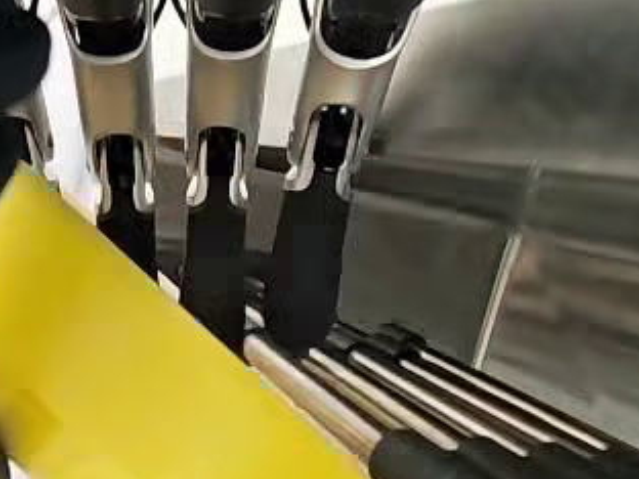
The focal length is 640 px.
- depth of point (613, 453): 16.6 centimeters
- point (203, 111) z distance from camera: 14.1 centimeters
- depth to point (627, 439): 20.2 centimeters
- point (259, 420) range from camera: 12.7 centimeters
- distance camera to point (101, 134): 14.2 centimeters
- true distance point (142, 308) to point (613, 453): 11.6 centimeters
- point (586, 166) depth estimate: 20.2 centimeters
